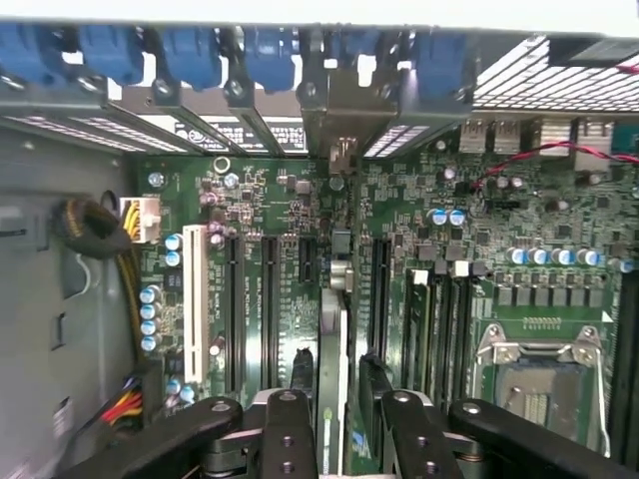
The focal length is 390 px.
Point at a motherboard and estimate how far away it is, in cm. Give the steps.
Location: (482, 289)
Edge pixels: (143, 320), (618, 296)
Span in the image = √((618 - 143)² + (320 - 296)²) = 476 px
True span ≈ 27.0 cm
Depth = focal length · true span / span in the image = 390 · 27.0 / 476 = 22.1 cm
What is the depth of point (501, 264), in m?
0.22
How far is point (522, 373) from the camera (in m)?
0.23
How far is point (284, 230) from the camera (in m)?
0.22
